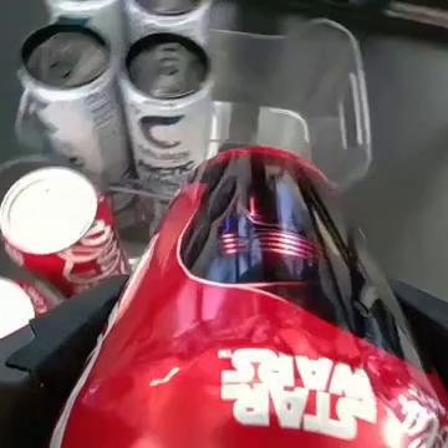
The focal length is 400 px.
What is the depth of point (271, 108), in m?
0.448
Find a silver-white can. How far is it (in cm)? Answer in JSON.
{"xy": [166, 80], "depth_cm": 24.4}
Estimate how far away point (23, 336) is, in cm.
6.9
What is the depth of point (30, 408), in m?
0.059
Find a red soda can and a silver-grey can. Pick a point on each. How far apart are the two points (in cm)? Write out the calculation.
Red soda can: at (55, 210), depth ≈ 23.4 cm
Silver-grey can: at (69, 118), depth ≈ 25.2 cm
Gap across the image ≈ 5.9 cm
Depth gap = 25.2 − 23.4 = 1.8 cm
Straight-line distance = √(gap across the image² + depth gap²) = √(5.9² + 1.8²) = 6.2 cm
